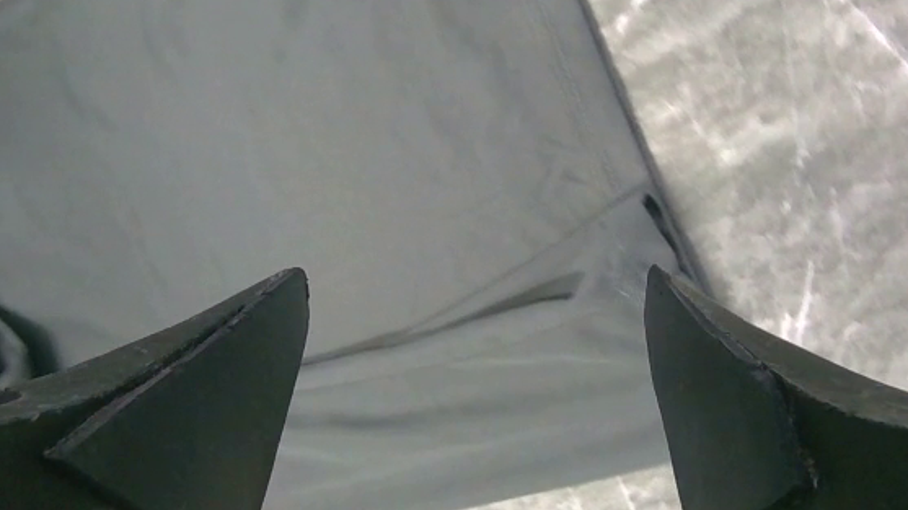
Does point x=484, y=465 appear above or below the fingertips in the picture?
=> below
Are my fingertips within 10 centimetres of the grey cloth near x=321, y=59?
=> nope
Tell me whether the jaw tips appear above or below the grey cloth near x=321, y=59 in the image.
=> below
